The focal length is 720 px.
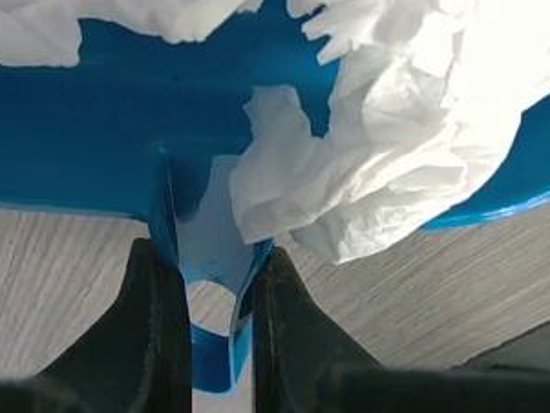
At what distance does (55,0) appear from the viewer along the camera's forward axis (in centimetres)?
8.1

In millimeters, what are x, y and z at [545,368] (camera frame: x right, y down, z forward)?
(113, 67, 309)

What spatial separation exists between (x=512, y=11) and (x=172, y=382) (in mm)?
57

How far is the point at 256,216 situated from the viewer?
118 millimetres

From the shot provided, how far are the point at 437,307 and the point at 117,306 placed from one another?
15.5cm

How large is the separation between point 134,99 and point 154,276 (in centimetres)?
3.3

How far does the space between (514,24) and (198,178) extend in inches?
2.55

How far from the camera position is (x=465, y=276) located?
21.7 centimetres

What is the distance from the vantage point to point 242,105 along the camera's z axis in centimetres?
12.9

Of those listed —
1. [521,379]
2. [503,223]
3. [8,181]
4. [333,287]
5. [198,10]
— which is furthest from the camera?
[333,287]

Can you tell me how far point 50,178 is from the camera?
4.63 inches

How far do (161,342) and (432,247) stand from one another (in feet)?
0.39

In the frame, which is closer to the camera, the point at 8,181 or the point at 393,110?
the point at 393,110

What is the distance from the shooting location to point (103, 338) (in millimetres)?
93

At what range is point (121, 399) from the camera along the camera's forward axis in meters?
0.07

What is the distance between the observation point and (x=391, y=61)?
86 millimetres

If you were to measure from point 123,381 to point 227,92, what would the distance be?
6.5cm

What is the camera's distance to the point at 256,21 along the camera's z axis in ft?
0.38

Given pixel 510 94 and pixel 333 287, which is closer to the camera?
pixel 510 94

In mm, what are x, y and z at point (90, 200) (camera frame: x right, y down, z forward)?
(-31, -1, 119)

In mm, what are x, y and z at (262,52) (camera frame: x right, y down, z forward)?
(-2, -26, 122)

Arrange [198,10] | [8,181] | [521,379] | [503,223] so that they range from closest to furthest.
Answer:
[521,379] < [198,10] < [8,181] < [503,223]
